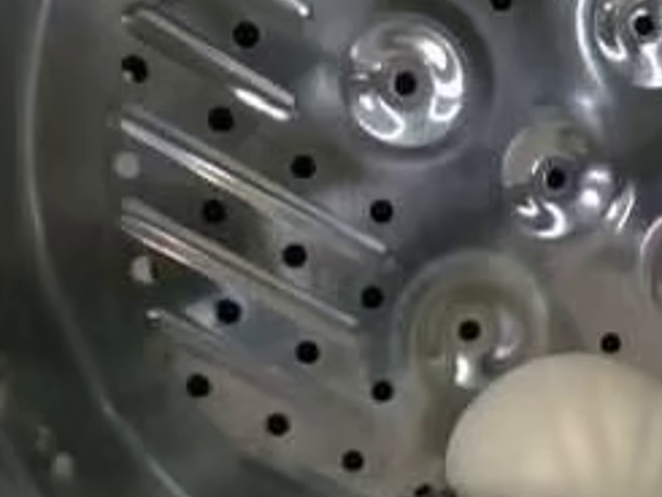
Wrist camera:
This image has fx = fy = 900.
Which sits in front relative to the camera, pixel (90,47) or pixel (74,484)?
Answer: pixel (74,484)
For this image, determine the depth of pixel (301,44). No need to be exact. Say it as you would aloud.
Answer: twenty-six centimetres
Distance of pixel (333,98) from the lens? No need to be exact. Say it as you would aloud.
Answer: twenty-six centimetres
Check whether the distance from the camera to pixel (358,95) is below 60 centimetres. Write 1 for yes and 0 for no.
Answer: 1
